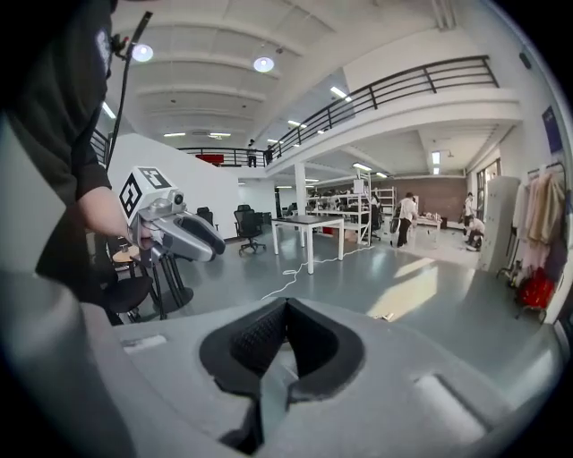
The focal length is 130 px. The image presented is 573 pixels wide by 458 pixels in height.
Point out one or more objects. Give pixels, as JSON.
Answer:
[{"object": "bag", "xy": [267, 394]}]

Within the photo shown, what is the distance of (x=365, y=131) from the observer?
2.168 m

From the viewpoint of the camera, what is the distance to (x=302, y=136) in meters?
4.268

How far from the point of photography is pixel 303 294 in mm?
1449

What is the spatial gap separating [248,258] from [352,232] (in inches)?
103.91

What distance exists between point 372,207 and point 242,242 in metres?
4.142

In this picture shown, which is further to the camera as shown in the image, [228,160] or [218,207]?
[228,160]

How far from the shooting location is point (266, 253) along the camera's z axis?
2864mm

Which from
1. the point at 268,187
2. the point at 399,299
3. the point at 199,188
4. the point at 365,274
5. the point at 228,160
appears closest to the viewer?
the point at 399,299

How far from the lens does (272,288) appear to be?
63.73 inches

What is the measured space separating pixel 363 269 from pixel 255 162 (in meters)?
5.977

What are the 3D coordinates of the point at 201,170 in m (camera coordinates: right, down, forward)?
(-2.497, -1.730, 3.410)

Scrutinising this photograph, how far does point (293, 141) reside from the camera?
4.366 m

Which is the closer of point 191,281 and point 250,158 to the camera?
point 191,281

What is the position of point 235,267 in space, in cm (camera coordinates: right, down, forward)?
(-89.6, 68.2, 224.6)

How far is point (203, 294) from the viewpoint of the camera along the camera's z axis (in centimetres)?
148.3

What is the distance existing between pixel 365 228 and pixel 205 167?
4786 mm

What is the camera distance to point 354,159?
4.297 metres
